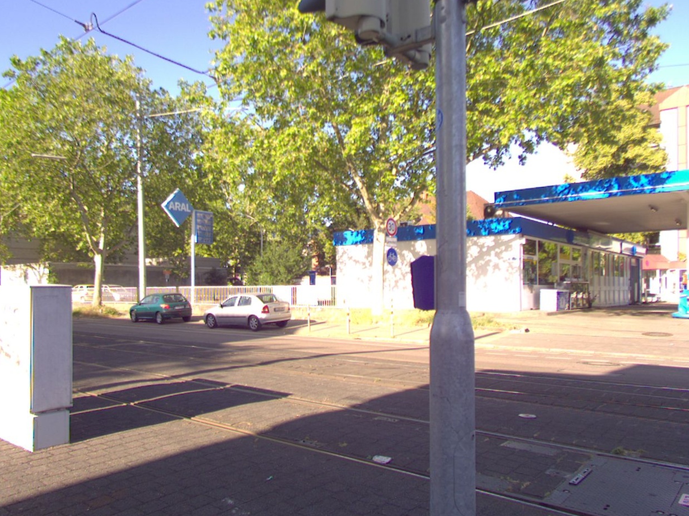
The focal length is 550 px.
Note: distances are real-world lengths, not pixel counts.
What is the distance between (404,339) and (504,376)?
8.75 meters

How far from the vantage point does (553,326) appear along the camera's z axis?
19.1 metres

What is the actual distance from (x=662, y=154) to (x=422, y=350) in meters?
46.0

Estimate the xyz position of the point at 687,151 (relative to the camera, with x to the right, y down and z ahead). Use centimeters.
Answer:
(3055, -916, 5237)

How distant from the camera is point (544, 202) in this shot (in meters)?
22.7

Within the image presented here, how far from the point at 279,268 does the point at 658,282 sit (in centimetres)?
3572

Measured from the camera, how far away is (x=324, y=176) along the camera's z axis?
23.9 meters

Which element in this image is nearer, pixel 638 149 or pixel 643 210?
pixel 643 210

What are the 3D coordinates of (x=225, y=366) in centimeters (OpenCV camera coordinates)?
(-208, 185, 950)

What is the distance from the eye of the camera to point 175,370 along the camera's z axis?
9.09 meters

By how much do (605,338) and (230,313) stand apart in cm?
1325

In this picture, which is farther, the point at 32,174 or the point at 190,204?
the point at 190,204

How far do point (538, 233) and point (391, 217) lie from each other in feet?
24.1

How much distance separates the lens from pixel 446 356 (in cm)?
1170

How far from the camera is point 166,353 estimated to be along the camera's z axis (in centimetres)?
1169

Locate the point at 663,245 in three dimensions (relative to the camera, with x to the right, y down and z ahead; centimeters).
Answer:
(2892, -103, 5281)

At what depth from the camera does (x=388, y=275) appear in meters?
27.1

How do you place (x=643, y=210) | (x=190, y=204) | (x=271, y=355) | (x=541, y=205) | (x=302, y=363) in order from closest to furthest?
1. (x=302, y=363)
2. (x=271, y=355)
3. (x=541, y=205)
4. (x=643, y=210)
5. (x=190, y=204)

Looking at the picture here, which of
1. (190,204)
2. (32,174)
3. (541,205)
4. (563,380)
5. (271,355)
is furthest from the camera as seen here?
(190,204)

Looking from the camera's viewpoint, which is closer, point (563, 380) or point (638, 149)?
point (563, 380)

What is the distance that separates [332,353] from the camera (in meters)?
11.8

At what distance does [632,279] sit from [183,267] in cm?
3626

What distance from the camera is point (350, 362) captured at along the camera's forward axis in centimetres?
1008
